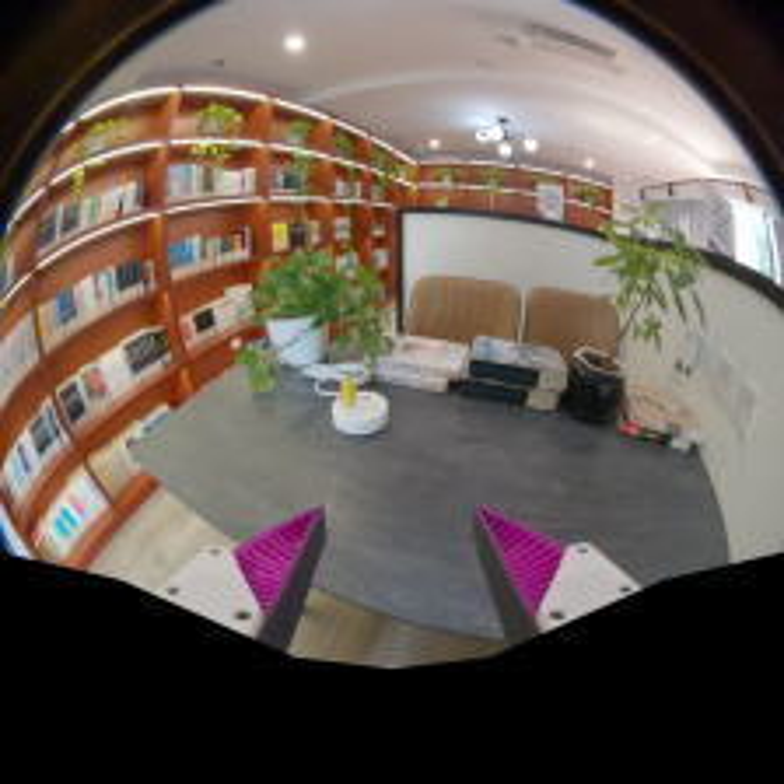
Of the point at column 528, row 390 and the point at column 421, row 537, the point at column 421, row 537 is lower.
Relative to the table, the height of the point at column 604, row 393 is 7.1 cm.
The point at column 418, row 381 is 1.8 cm above the table.
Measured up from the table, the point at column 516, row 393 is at 2.5 cm.
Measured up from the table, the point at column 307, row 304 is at 16.6 cm.
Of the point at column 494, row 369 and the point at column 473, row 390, the point at column 473, row 390 is lower.
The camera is 32.6 cm above the table.
